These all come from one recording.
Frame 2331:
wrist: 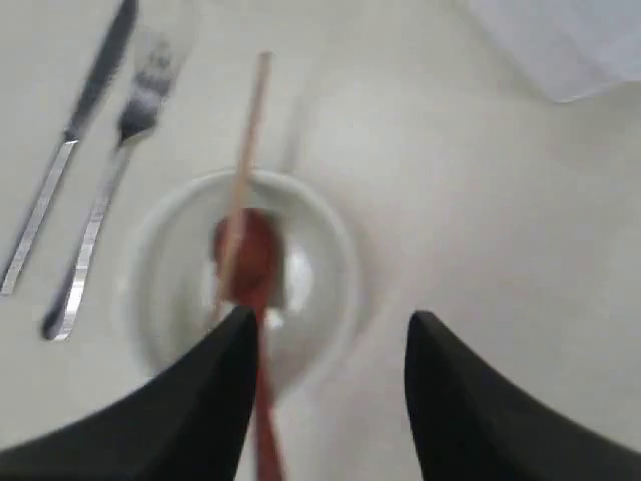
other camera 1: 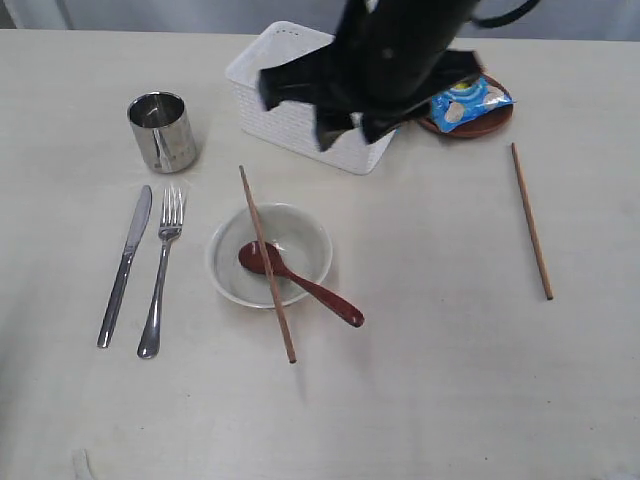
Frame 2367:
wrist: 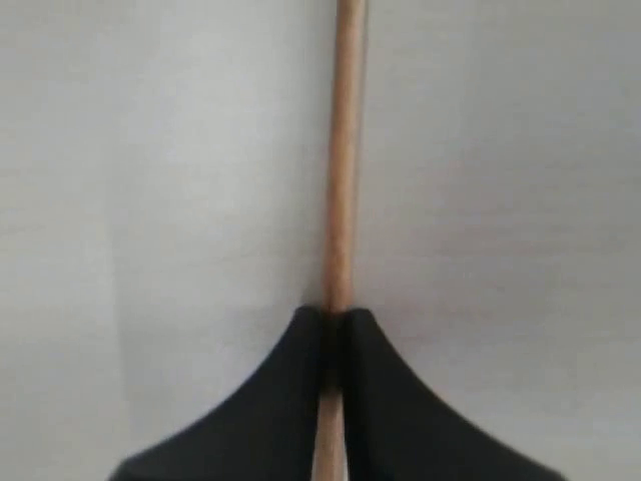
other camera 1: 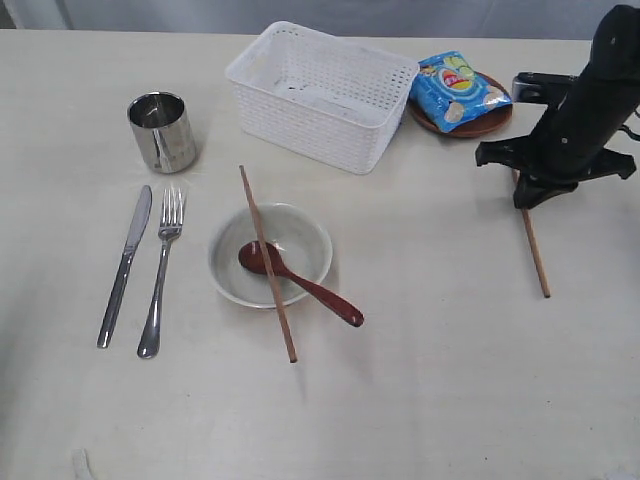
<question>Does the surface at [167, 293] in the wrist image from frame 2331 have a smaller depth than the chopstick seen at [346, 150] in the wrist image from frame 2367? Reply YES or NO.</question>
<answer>NO</answer>
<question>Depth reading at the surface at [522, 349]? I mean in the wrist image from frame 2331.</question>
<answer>284 mm</answer>
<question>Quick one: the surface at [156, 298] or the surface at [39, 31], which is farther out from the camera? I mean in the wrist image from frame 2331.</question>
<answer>The surface at [39, 31]</answer>
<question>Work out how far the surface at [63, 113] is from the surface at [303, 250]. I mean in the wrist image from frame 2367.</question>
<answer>61 mm</answer>
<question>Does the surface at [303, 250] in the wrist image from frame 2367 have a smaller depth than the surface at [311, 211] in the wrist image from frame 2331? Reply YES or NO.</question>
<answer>YES</answer>
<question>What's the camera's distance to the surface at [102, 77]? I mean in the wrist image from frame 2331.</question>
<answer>326 mm</answer>
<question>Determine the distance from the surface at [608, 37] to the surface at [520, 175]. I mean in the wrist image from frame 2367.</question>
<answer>31 mm</answer>
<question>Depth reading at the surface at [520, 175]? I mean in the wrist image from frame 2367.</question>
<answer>105 mm</answer>
